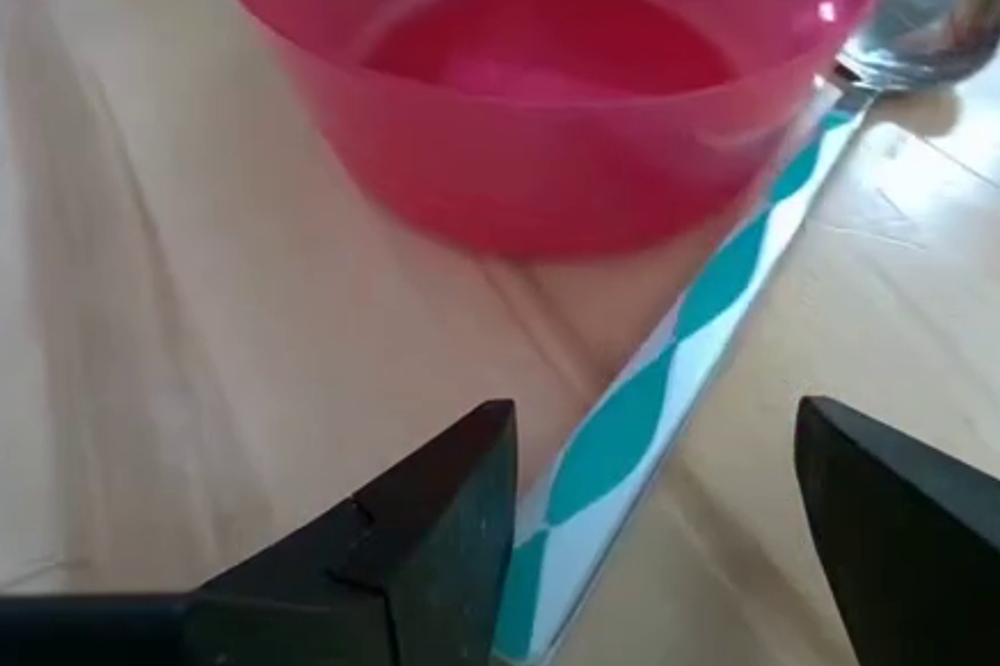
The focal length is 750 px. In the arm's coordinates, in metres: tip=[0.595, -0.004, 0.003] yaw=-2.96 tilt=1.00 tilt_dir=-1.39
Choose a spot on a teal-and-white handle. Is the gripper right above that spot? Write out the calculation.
Teal-and-white handle: pixel (673, 353)
Going straight down, the gripper lands at: (671, 465)
Error right in the picture ≈ 0.000 m
Error up in the picture ≈ 0.019 m
Picture right, in the arm's axes = (cos(yaw), sin(yaw)) = (cos(-2.96), sin(-2.96)) = (-0.984, -0.181)
Picture up, in the arm's axes = (-sin(yaw), cos(yaw)) = (0.181, -0.984)
Move = error right × picture right + error up × picture up = 0.000 × (-0.984, -0.181) + 0.019 × (0.181, -0.984) = (0.003, -0.019) m
New position = tip + move = (0.595, -0.004) + (0.003, -0.019) = (0.598, -0.023) m
Distance to move = √(0.003² + (-0.019)²) = 0.019 m
Lined up (within 0.02 m)? 0.019 < 0.02, so yes
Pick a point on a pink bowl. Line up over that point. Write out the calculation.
Pink bowl: pixel (548, 67)
Going straight down, the gripper lands at: (671, 465)
Error right in the picture ≈ -0.024 m
Error up in the picture ≈ 0.096 m
Picture right, in the arm's axes = (cos(yaw), sin(yaw)) = (cos(-2.96), sin(-2.96)) = (-0.984, -0.181)
Picture up, in the arm's axes = (-sin(yaw), cos(yaw)) = (0.181, -0.984)
Move = error right × picture right + error up × picture up = -0.024 × (-0.984, -0.181) + 0.096 × (0.181, -0.984) = (0.041, -0.090) m
New position = tip + move = (0.595, -0.004) + (0.041, -0.090) = (0.636, -0.094) m
Distance to move = √(0.041² + (-0.090)²) = 0.099 m
Lined up already (within 0.02 m)? 0.099 ≥ 0.02, so no
